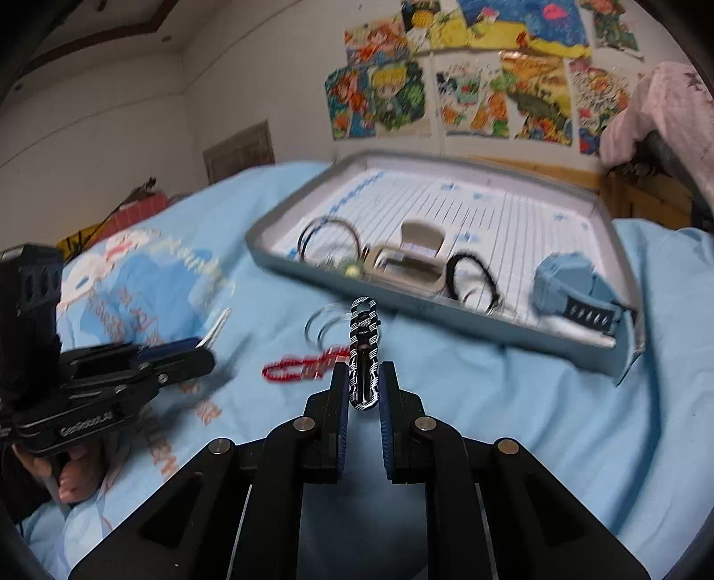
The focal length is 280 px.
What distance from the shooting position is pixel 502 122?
0.76 meters

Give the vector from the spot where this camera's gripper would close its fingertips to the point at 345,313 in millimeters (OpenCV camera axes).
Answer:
(-12, -28, 82)

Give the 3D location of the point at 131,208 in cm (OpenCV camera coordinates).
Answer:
(-168.6, -69.2, 142.1)

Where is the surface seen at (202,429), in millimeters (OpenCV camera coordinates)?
(-85, 69, 120)

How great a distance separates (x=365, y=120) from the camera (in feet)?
3.44

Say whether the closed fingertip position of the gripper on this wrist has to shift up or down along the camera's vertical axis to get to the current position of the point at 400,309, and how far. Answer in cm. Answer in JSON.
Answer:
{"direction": "up", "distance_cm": 3.1}

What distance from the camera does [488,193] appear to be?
0.30 m

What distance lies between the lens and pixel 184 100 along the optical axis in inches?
63.34

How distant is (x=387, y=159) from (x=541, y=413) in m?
0.38

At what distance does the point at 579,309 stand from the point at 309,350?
0.595ft

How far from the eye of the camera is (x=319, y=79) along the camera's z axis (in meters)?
1.02

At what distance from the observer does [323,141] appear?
1.22 m

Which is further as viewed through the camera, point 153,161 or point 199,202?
point 153,161

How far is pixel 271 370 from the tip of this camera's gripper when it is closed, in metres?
0.07

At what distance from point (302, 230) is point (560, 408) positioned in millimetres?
286

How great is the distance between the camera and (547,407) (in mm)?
113

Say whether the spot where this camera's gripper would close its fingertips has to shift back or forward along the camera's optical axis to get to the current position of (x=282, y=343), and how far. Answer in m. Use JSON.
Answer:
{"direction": "forward", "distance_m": 0.060}

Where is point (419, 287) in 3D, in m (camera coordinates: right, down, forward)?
(0.039, -0.009, 0.175)

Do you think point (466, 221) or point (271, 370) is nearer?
point (271, 370)

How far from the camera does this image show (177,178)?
184.1cm

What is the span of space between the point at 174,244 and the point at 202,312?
0.14 metres

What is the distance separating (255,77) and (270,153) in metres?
0.55

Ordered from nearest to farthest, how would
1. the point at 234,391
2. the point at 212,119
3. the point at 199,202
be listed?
1. the point at 234,391
2. the point at 199,202
3. the point at 212,119

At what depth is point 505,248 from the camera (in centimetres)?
22.7

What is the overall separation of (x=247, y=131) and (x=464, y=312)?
6.166ft

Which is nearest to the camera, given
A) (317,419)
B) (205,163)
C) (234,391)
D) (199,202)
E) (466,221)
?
(317,419)

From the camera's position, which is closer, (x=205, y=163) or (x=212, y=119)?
(x=212, y=119)
